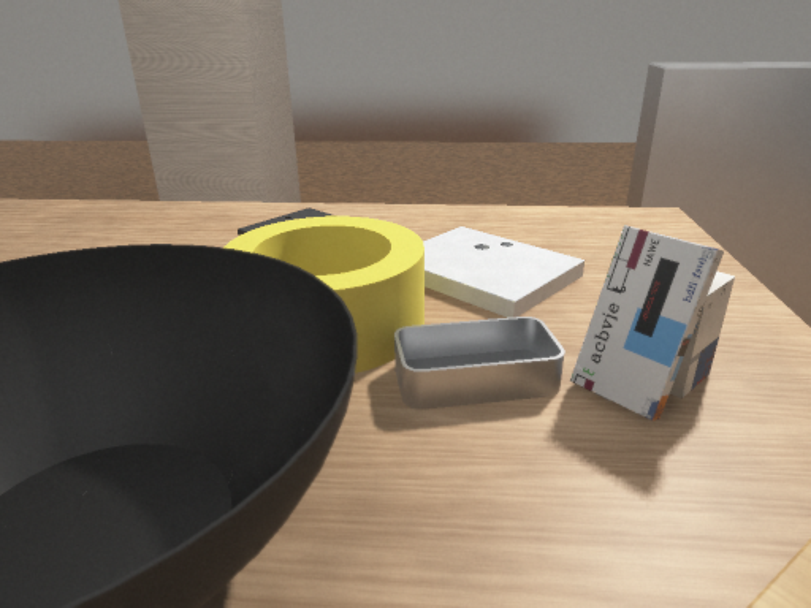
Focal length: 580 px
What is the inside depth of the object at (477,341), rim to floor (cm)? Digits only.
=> 2
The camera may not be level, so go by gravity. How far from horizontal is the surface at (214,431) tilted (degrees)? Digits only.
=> 42
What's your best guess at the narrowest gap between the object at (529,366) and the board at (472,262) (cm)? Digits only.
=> 4
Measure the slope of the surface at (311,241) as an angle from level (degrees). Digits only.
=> 90
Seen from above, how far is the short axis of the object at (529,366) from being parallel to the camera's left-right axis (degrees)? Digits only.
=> 82
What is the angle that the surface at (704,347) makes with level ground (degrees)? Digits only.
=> 90
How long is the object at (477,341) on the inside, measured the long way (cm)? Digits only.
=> 7
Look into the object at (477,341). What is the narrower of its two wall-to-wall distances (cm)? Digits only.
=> 4
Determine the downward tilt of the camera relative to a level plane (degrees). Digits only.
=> 27
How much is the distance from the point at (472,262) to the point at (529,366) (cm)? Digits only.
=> 14
